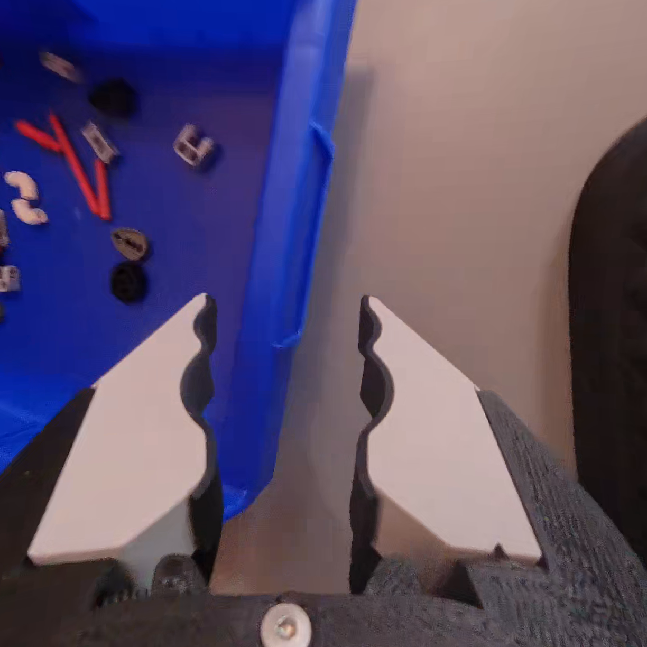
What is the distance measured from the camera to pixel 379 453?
0.078m

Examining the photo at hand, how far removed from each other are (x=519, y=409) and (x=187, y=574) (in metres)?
0.158

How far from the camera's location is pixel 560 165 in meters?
0.174

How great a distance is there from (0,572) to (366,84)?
0.204 metres

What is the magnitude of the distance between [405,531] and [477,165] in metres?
0.157

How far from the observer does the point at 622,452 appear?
0.155 meters

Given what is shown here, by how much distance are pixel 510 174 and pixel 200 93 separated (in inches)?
5.80

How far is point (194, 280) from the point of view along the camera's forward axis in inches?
8.39

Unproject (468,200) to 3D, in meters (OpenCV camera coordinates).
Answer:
(0.058, -0.050, 0.183)

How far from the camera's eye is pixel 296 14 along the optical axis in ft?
0.457

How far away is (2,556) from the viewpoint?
56mm

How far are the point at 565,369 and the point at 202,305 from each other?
0.143 metres

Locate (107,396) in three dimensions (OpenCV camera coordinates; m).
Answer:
(-0.046, 0.016, 0.086)

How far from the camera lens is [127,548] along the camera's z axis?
0.059 metres

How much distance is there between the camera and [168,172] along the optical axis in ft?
0.703

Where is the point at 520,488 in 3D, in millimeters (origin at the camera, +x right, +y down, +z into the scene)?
(33, 28, 74)

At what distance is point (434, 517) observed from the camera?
68mm
